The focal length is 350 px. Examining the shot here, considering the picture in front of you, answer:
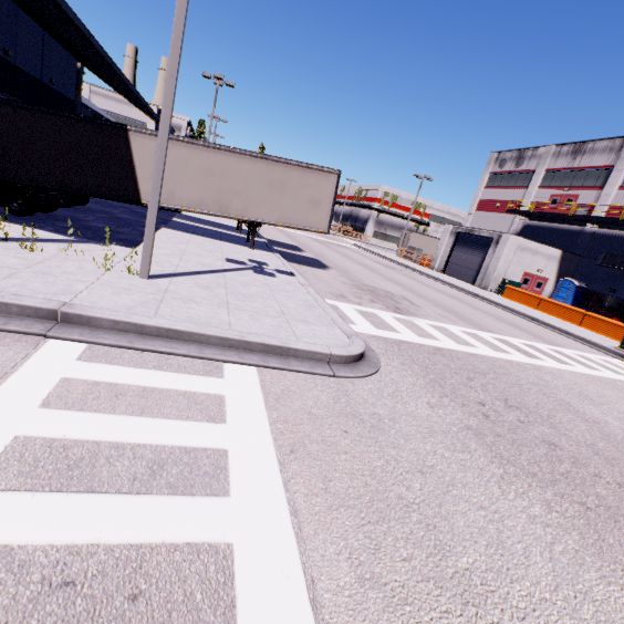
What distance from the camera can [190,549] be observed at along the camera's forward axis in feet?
8.29

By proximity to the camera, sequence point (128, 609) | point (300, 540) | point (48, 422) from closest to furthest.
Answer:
1. point (128, 609)
2. point (300, 540)
3. point (48, 422)

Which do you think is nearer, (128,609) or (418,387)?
(128,609)

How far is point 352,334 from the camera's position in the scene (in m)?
7.73

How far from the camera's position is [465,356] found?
9677 mm

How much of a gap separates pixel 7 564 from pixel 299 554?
1.92 meters

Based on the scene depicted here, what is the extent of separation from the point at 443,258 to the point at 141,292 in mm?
35167

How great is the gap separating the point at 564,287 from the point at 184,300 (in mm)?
34125

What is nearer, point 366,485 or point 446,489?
point 366,485

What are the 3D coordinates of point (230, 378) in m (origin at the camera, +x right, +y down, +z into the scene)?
(-1.18, 0.96, 5.03)

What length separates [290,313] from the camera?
8051 millimetres

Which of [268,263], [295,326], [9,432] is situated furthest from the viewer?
[268,263]

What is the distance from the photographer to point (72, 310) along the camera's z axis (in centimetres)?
504

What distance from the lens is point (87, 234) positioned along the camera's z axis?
1313 centimetres

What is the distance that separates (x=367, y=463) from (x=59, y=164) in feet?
51.2

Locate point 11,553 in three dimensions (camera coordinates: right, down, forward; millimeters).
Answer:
(-1914, 1536, 2161)

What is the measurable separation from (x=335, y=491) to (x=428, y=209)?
77062 millimetres

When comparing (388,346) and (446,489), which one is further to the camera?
(388,346)

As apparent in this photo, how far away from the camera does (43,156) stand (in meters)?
13.0

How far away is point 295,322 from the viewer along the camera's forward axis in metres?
7.53

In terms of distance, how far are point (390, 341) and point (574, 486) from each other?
4.79 metres

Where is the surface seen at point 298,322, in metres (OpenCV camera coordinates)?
(-0.31, 0.22, 7.57)

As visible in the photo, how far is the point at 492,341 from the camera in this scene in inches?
498
